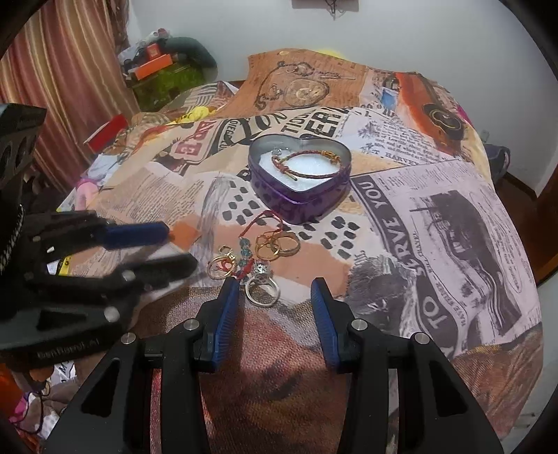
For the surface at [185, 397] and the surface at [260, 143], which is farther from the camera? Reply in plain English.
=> As for the surface at [185, 397] and the surface at [260, 143], the farther away is the surface at [260, 143].
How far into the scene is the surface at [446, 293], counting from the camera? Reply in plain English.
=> The camera depth at the surface at [446, 293] is 11.7 cm.
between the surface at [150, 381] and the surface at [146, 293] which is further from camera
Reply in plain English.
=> Between the surface at [150, 381] and the surface at [146, 293], the object deeper in the scene is the surface at [146, 293].
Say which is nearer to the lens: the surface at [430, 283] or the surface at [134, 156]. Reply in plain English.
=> From the camera's viewpoint, the closer of the surface at [430, 283] and the surface at [134, 156] is the surface at [430, 283].
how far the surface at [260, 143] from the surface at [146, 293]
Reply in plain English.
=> Measured in 3D, the distance from the surface at [260, 143] to the surface at [146, 293] is 17.9 cm.
